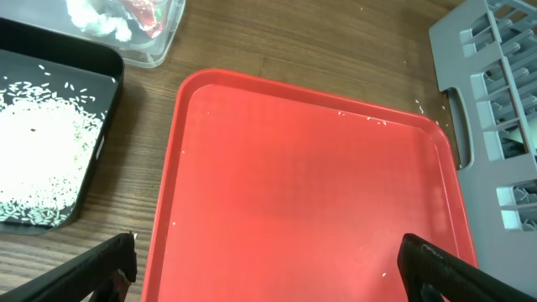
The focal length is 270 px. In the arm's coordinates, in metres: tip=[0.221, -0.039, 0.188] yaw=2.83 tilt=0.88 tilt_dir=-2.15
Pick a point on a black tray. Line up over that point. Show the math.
Black tray: at (80, 62)
Where the gripper would land: (206, 255)
Error right in the image ≈ -0.152 m
Error up in the image ≈ 0.187 m
Image right, in the arm's axes = (cos(yaw), sin(yaw)) = (cos(2.83), sin(2.83)) = (-0.952, 0.307)
Image up, in the arm's axes = (-sin(yaw), cos(yaw)) = (-0.307, -0.952)
Move = error right * image right + error up * image up = -0.152 * (-0.952, 0.307) + 0.187 * (-0.307, -0.952) = (0.087, -0.225) m
Goal = tip + move = (0.221, -0.039) + (0.087, -0.225) = (0.308, -0.264) m
Distance to move = sqrt(0.087^2 + (-0.225)^2) = 0.241 m
Lined up before moving (within 0.02 m)? 0.241 >= 0.02, so no
